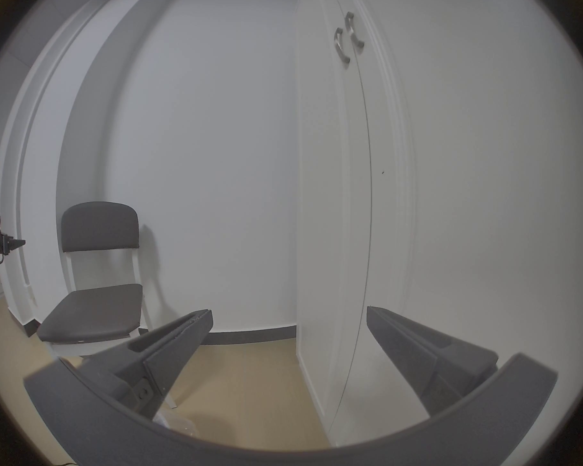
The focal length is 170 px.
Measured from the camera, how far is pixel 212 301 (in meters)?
0.772

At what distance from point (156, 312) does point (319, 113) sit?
114.8cm

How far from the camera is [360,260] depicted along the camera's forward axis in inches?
9.61

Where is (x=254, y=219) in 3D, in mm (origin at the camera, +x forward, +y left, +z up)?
(770, 173, 64)

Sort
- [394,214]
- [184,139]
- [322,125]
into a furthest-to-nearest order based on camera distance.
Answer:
[184,139] > [322,125] > [394,214]

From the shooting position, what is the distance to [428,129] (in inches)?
4.55

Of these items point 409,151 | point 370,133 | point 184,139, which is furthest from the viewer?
point 184,139

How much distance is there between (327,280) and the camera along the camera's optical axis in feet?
1.186

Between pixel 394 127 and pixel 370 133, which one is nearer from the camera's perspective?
pixel 394 127

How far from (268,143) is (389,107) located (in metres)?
0.683

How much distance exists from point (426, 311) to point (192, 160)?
905mm

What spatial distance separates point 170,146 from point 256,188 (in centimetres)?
48.2

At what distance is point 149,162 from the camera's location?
61.3 cm

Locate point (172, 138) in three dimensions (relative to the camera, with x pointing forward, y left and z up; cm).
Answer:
(62.5, 57.5, 45.4)

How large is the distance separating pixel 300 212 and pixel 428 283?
0.443 m

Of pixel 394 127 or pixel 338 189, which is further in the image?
pixel 338 189

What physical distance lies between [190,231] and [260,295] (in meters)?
0.471

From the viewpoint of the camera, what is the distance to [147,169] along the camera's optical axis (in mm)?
616

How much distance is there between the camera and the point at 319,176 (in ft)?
1.255

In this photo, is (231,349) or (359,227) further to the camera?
(231,349)

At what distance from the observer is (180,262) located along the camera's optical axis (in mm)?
713

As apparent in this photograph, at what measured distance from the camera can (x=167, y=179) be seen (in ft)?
2.133

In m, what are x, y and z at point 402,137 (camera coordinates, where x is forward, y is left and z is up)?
(0.149, -0.125, 0.105)
